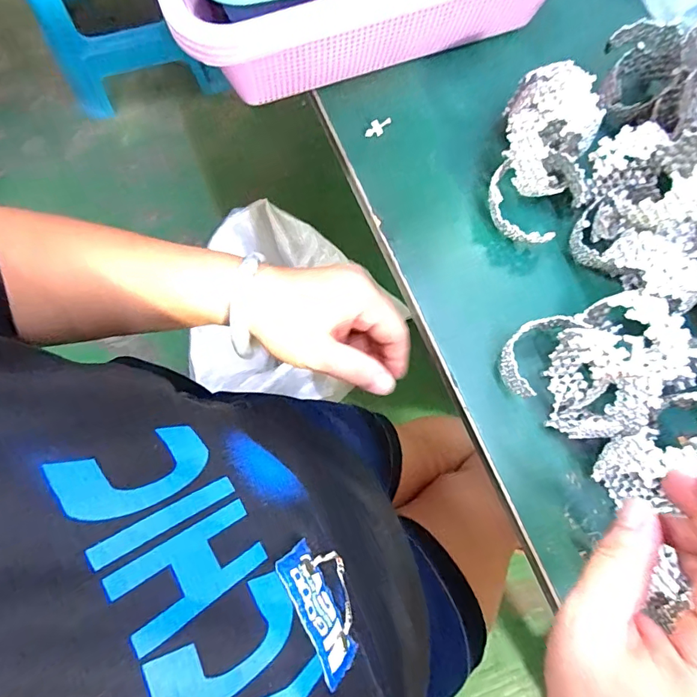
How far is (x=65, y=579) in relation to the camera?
0.458 ft

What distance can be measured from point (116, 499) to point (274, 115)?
1131 millimetres

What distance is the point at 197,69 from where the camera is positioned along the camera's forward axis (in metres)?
1.137

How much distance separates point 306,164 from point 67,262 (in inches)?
40.68

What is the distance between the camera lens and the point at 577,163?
312 mm

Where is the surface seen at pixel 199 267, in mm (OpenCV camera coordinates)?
(-91, -50, 285)

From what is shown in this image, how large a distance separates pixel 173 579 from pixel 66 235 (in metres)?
0.224

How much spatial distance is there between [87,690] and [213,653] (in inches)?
1.56

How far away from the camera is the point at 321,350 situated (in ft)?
0.934

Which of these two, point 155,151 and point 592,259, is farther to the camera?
point 155,151

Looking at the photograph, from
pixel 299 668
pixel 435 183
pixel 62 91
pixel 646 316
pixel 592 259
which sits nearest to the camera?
pixel 299 668

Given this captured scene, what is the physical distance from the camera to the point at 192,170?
46.74 inches

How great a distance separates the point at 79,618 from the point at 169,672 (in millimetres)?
34

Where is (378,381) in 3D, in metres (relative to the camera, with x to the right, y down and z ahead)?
(0.019, 0.021, 0.299)

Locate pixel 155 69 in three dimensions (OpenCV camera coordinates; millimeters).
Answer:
(-475, -689, 1151)

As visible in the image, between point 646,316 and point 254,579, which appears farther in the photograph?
point 646,316

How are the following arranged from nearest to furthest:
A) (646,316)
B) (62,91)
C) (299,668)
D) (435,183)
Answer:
(299,668)
(646,316)
(435,183)
(62,91)

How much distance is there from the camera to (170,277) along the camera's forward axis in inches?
11.12

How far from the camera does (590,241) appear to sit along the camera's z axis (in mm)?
312

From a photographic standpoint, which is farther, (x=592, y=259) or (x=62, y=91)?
(x=62, y=91)

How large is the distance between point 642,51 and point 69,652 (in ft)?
1.587

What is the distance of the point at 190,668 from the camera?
0.152 meters

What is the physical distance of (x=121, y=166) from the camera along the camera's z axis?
1.178 meters
